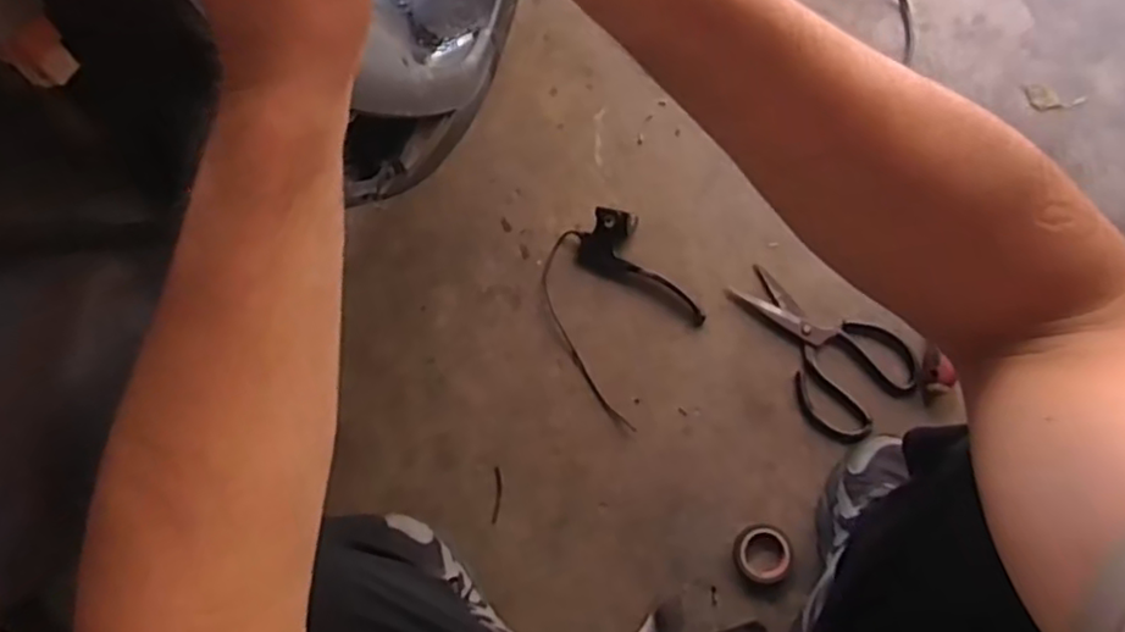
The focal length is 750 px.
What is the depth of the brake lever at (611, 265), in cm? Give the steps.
Opposite edges: (578, 249), (705, 316)
Actual size ~ 16.6 cm
Apparent size = sqrt((705 - 578)**2 + (316 - 249)**2) = 144 px
Depth = focal length * actual size / apparent size = 750 * 16.6 / 144 = 86.5 cm
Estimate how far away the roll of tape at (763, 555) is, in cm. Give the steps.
Opposite edges: (762, 524), (762, 585)
Actual size ~ 6.5 cm
Apparent size = 585 - 524 = 61 px
Depth = focal length * actual size / apparent size = 750 * 6.5 / 61 = 79.9 cm
